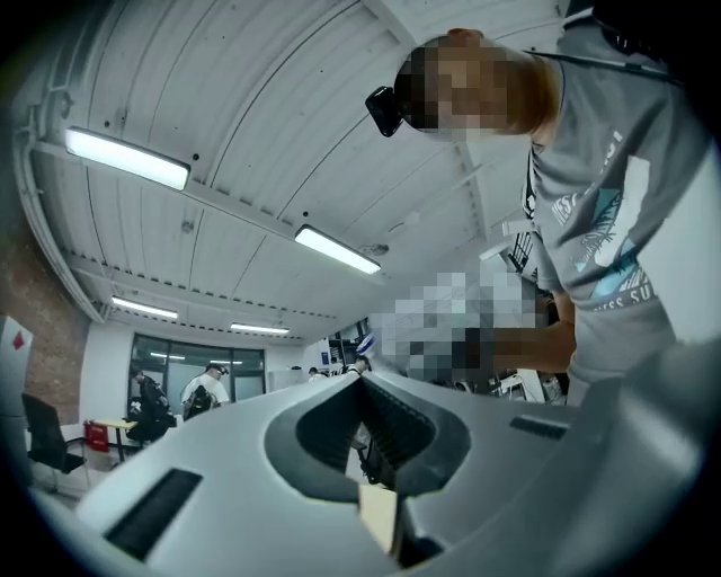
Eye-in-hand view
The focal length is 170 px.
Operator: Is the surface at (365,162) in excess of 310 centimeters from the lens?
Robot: no
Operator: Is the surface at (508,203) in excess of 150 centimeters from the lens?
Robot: yes
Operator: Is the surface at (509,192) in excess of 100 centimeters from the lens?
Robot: yes
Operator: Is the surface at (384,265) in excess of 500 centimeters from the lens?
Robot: no
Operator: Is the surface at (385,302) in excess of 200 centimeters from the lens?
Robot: yes
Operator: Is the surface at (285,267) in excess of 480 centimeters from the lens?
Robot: no
